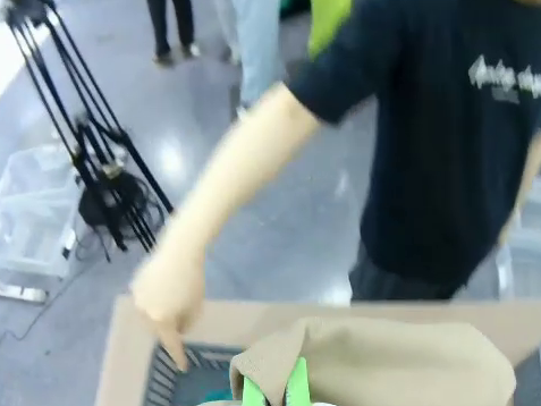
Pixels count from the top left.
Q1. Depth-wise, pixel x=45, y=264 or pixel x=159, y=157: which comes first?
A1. Pixel x=45, y=264.

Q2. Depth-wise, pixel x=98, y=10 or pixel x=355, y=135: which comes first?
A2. Pixel x=355, y=135.

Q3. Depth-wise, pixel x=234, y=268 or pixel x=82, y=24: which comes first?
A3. Pixel x=234, y=268.

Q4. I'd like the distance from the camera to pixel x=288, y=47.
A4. 2.73 m.

